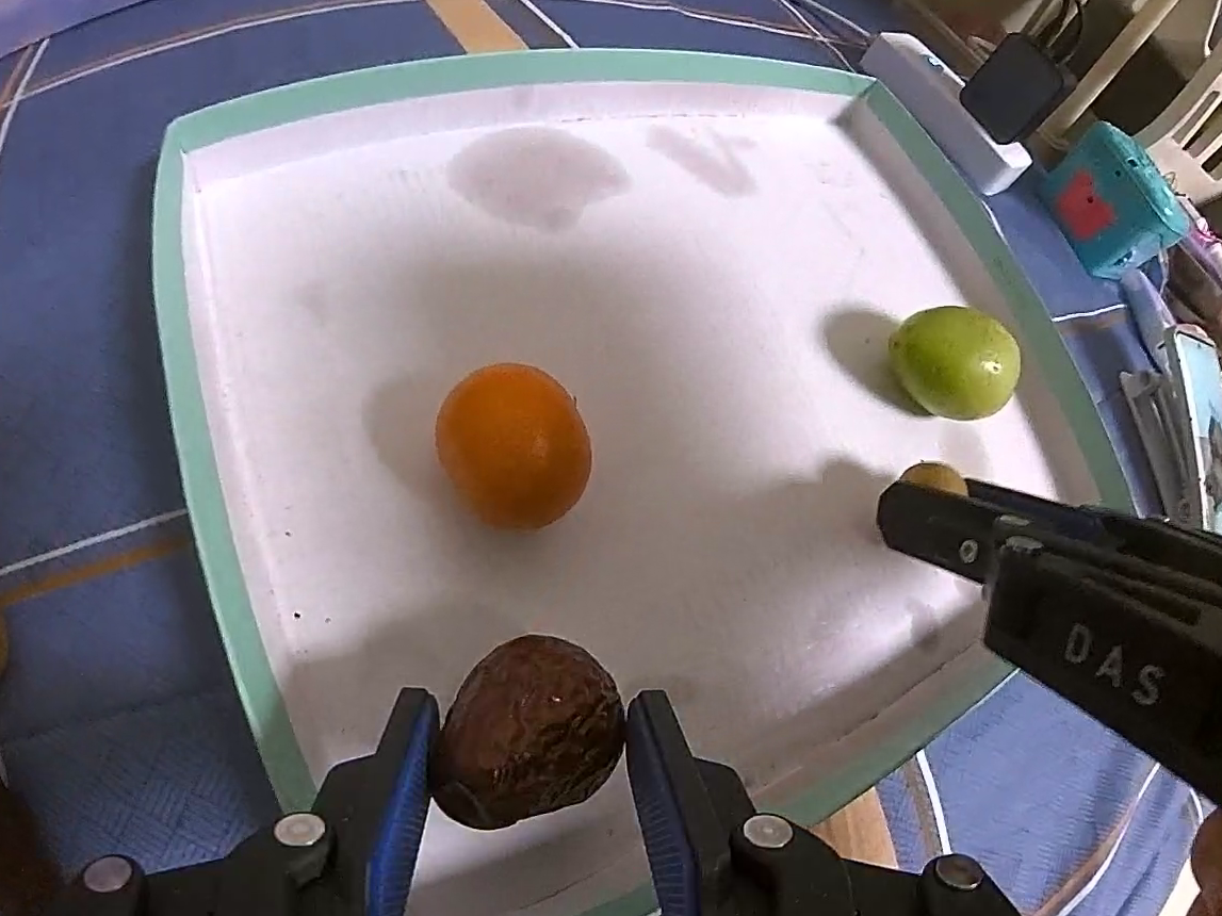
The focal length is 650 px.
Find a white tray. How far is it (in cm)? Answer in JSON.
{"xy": [705, 239], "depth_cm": 19.6}
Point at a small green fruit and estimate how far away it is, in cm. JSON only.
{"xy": [954, 359], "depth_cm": 16.4}
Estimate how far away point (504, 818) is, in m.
0.103
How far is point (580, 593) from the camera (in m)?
0.155
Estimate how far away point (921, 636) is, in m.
0.170
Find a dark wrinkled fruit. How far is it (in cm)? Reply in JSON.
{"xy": [534, 729], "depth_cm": 10.3}
